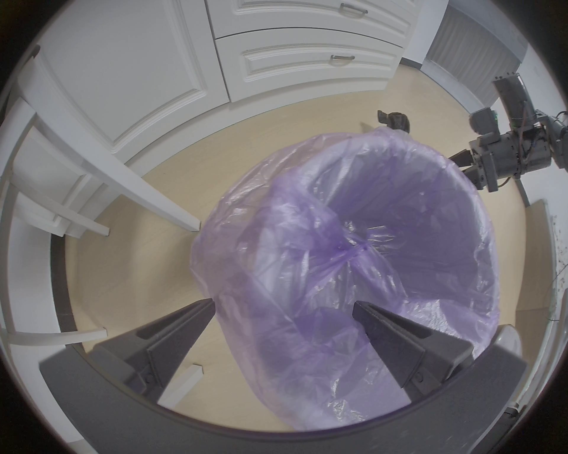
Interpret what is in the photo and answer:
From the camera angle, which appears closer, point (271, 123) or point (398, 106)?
point (271, 123)

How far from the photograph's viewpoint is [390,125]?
33.3cm

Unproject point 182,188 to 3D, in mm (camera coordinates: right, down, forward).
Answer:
(-273, -107, 362)

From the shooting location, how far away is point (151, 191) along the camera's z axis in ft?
0.58

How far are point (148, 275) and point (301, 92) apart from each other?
0.72 metres

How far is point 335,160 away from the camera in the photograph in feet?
0.31

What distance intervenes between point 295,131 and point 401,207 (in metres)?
0.39

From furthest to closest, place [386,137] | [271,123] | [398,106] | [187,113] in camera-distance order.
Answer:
[398,106], [271,123], [187,113], [386,137]

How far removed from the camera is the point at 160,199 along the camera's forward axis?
0.20 meters

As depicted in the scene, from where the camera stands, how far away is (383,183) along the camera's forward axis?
0.13 meters

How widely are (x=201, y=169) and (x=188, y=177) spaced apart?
43mm

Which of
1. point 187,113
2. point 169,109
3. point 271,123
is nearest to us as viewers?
point 169,109

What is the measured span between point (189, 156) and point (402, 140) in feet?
1.65

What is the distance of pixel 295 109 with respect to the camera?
44.9cm

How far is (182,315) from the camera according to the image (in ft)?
0.21

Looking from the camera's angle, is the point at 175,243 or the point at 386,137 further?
the point at 175,243

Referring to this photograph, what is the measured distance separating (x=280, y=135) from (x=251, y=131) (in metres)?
0.09

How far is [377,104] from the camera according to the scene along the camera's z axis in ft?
1.60

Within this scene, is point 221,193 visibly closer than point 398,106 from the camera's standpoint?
Yes

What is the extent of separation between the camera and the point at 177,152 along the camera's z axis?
15.49 inches

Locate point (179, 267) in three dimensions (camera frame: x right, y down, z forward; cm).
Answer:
(-23.6, 9.0, 30.1)

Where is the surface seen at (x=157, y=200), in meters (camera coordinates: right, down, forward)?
(-0.195, -0.041, 0.193)

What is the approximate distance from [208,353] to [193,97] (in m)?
0.60
